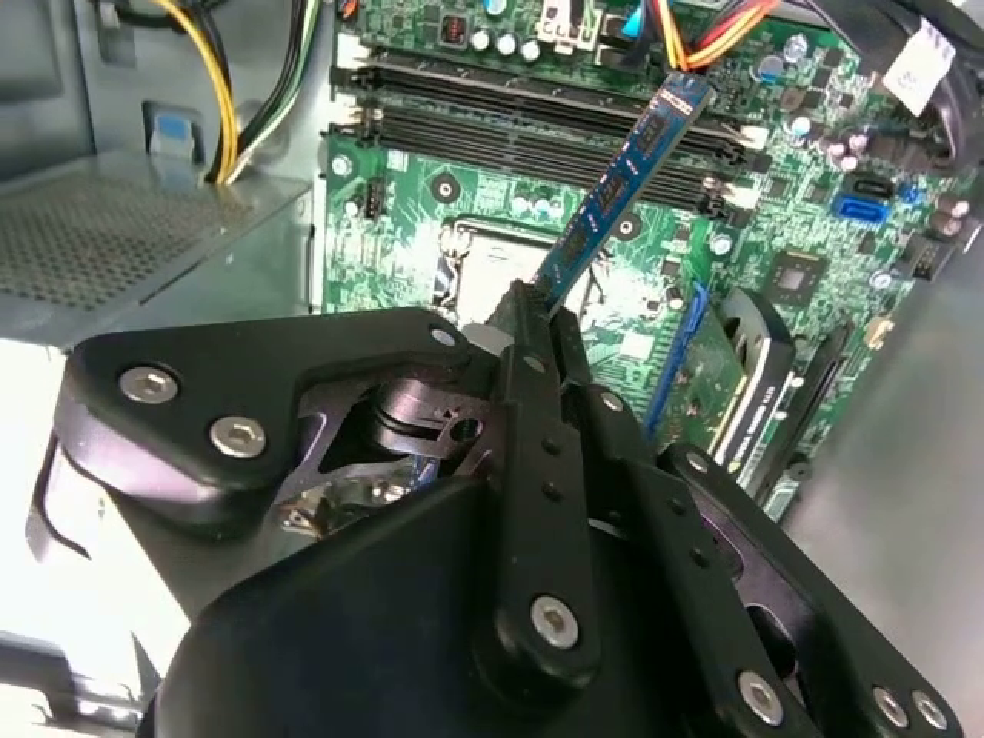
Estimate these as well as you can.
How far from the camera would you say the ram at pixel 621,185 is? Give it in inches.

6.0 in

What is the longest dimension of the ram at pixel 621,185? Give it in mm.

64 mm

